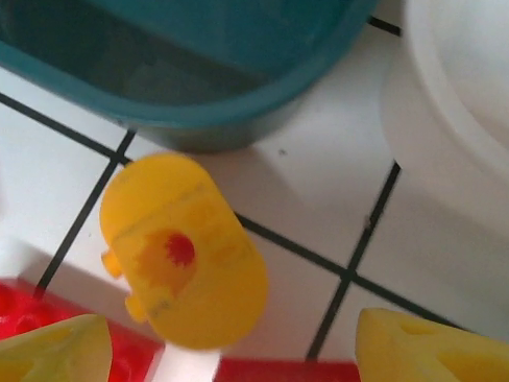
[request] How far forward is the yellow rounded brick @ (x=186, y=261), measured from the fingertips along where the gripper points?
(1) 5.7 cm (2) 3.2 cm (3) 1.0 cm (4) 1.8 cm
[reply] (2)
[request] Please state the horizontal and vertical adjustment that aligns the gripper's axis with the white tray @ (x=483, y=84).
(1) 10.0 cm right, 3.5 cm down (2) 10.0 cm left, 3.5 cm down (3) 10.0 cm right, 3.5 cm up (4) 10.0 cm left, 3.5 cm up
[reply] (3)
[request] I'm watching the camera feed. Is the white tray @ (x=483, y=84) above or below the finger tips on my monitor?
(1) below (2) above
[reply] (2)
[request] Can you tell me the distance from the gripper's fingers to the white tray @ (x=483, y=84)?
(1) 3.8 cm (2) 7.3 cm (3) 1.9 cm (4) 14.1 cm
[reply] (4)
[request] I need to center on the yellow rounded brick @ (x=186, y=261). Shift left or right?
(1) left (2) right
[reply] (1)
